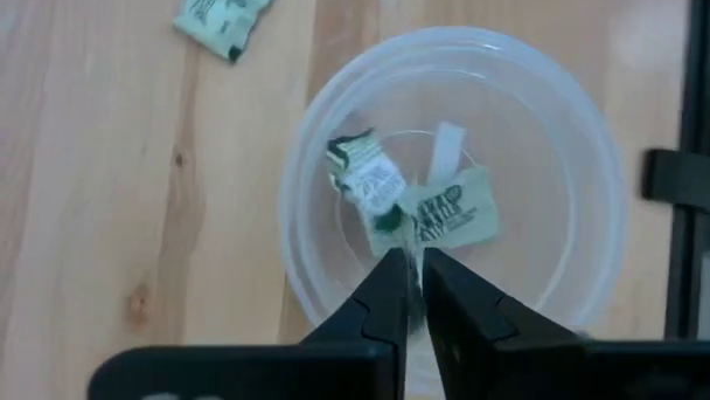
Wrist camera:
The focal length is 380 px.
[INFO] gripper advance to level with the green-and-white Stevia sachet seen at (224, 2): 5.8 centimetres
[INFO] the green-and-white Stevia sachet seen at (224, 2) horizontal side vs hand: left
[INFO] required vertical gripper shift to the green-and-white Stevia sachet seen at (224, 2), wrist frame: 7.4 centimetres up
